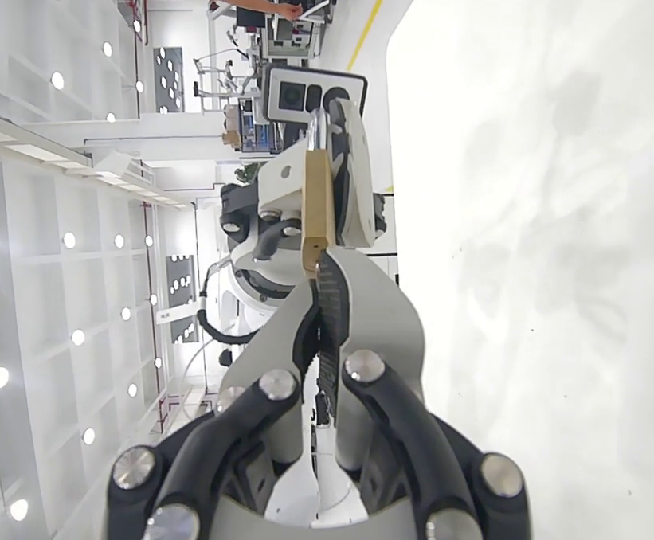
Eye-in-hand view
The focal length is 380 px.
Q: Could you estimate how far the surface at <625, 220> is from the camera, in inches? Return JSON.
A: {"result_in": 9.7}
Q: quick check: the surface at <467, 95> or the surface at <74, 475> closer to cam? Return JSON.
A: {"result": "surface at <467, 95>"}
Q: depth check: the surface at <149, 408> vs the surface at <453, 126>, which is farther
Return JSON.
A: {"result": "surface at <149, 408>"}
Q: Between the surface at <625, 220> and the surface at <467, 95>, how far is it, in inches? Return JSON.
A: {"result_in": 9.2}
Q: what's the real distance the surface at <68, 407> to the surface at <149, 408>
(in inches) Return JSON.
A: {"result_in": 71.7}
